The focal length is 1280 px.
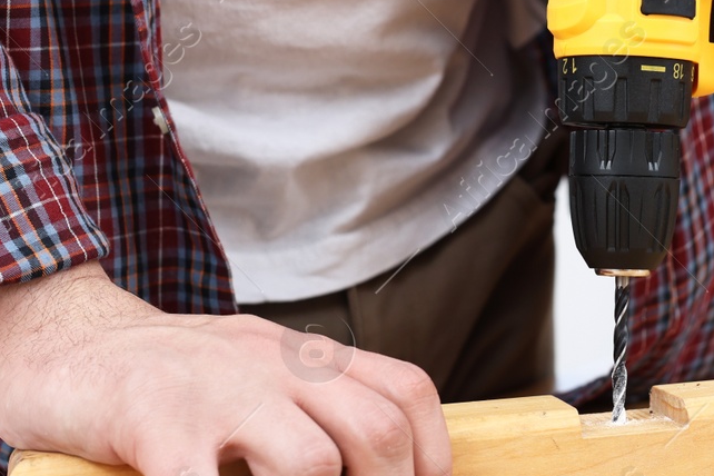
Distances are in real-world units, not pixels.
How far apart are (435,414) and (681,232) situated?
14.0 inches

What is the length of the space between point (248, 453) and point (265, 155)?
30 centimetres

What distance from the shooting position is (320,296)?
0.83m

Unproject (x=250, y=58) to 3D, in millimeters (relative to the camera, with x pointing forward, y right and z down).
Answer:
(787, -64, -109)

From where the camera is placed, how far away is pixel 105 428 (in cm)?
54

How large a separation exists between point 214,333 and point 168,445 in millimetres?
58

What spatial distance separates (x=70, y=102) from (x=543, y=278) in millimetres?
404

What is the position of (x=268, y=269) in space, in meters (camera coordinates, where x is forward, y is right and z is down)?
(0.82, -0.05, 0.02)

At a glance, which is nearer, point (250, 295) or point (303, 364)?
point (303, 364)

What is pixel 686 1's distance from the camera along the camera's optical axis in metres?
0.58

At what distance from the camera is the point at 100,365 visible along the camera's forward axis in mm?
546

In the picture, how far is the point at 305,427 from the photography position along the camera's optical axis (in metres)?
0.51

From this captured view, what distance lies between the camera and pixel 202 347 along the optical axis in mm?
544

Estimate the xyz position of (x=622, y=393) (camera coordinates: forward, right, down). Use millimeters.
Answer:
(635, 132, 77)

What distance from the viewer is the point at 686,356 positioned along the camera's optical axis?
88cm

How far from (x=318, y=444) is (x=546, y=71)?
1.48 feet

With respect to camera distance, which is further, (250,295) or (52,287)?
(250,295)

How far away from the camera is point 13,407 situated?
1.87 feet

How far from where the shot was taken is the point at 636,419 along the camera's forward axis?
0.62 m

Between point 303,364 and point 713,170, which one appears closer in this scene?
point 303,364

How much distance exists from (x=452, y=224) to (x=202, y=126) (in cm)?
18
